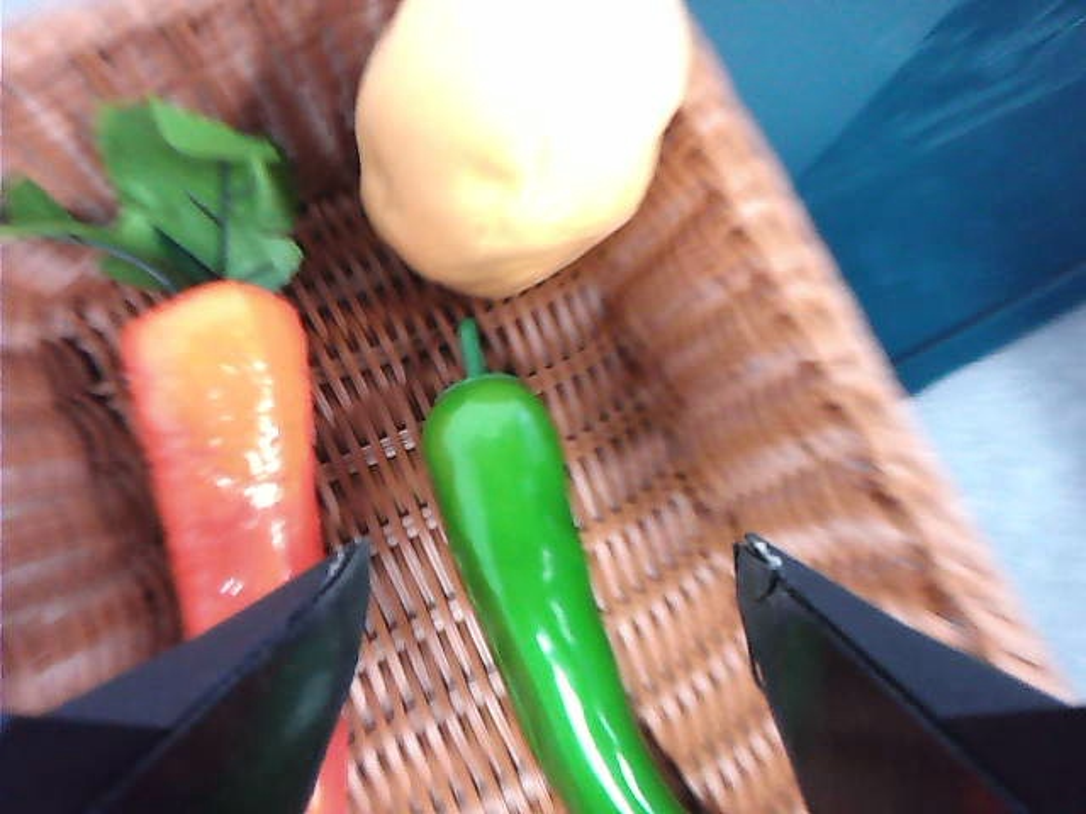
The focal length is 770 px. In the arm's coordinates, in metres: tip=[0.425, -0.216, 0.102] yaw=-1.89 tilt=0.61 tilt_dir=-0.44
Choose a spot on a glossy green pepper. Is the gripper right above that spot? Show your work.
Glossy green pepper: pixel (520, 577)
Going straight down, the gripper lands at: (540, 573)
Offset right in the picture ~ -0.004 m
Offset up in the picture ~ 0.000 m
Picture right, in the arm's axes = (cos(yaw), sin(yaw)) = (cos(-1.89), sin(-1.89)) = (-0.314, -0.949)
Picture up, in the arm's axes = (-sin(yaw), cos(yaw)) = (0.949, -0.314)
Move = offset right * picture right + offset up * picture up = -0.004 * (-0.314, -0.949) + 0.000 * (0.949, -0.314) = (0.001, 0.004) m
Goal = tip + move = (0.425, -0.216) + (0.001, 0.004) = (0.426, -0.212) m
Length of the move = sqrt(0.001**2 + 0.004**2) = 0.004 m
Lined up (within 0.02 m)? 0.004 < 0.02, so yes
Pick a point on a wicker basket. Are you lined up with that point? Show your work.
Wicker basket: pixel (747, 373)
Going straight down, the gripper lands at: (540, 573)
Offset right in the picture ~ 0.050 m
Offset up in the picture ~ 0.048 m
Picture right, in the arm's axes = (cos(yaw), sin(yaw)) = (cos(-1.89), sin(-1.89)) = (-0.314, -0.949)
Picture up, in the arm's axes = (-sin(yaw), cos(yaw)) = (0.949, -0.314)
Move = offset right * picture right + offset up * picture up = 0.050 * (-0.314, -0.949) + 0.048 * (0.949, -0.314) = (0.030, -0.063) m
Goal = tip + move = (0.425, -0.216) + (0.030, -0.063) = (0.455, -0.279) m
Length of the move = sqrt(0.030**2 + (-0.063)**2) = 0.070 m
Lined up (within 0.02 m)? 0.070 >= 0.02, so no
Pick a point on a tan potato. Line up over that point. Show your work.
Tan potato: pixel (508, 128)
Going straight down, the gripper lands at: (540, 573)
Offset right in the picture ~ -0.009 m
Offset up in the picture ~ 0.087 m
Picture right, in the arm's axes = (cos(yaw), sin(yaw)) = (cos(-1.89), sin(-1.89)) = (-0.314, -0.949)
Picture up, in the arm's axes = (-sin(yaw), cos(yaw)) = (0.949, -0.314)
Move = offset right * picture right + offset up * picture up = -0.009 * (-0.314, -0.949) + 0.087 * (0.949, -0.314) = (0.085, -0.019) m
Goal = tip + move = (0.425, -0.216) + (0.085, -0.019) = (0.510, -0.235) m
Length of the move = sqrt(0.085**2 + (-0.019)**2) = 0.087 m
Lined up before moving (within 0.02 m)? 0.087 >= 0.02, so no
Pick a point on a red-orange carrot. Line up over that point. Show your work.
Red-orange carrot: pixel (223, 424)
Going straight down, the gripper lands at: (540, 573)
Offset right in the picture ~ -0.071 m
Offset up in the picture ~ 0.033 m
Picture right, in the arm's axes = (cos(yaw), sin(yaw)) = (cos(-1.89), sin(-1.89)) = (-0.314, -0.949)
Picture up, in the arm's axes = (-sin(yaw), cos(yaw)) = (0.949, -0.314)
Move = offset right * picture right + offset up * picture up = -0.071 * (-0.314, -0.949) + 0.033 * (0.949, -0.314) = (0.054, 0.057) m
Goal = tip + move = (0.425, -0.216) + (0.054, 0.057) = (0.479, -0.159) m
Length of the move = sqrt(0.054**2 + 0.057**2) = 0.079 m
Lined up before moving (within 0.02 m)? 0.079 >= 0.02, so no
